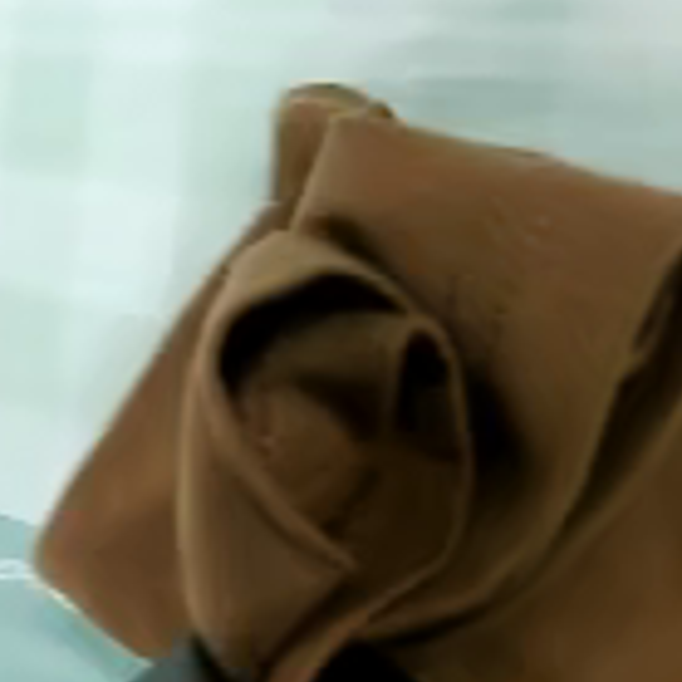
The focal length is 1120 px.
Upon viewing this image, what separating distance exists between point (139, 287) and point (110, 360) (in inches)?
1.06

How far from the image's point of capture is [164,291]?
1.162ft

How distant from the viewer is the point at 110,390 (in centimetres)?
36.5

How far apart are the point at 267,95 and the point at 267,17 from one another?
0.023 meters

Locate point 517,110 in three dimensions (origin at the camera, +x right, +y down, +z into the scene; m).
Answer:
(0.045, -0.059, 0.295)

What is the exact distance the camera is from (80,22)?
14.68 inches

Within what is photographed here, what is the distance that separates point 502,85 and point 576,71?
0.063ft

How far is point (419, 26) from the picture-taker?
310 millimetres

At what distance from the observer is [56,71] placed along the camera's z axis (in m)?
0.378

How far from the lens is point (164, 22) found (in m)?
0.354

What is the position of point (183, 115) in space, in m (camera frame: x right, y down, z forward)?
(-0.049, -0.070, 0.351)

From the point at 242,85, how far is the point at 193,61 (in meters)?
0.021

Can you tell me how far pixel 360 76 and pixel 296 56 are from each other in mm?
23

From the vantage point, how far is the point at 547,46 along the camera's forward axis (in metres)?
0.292

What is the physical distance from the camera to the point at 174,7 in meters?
0.353

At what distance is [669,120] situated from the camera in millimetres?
276

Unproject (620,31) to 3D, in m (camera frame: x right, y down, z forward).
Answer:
(0.067, -0.074, 0.282)

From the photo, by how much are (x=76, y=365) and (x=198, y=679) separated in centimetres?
23.3
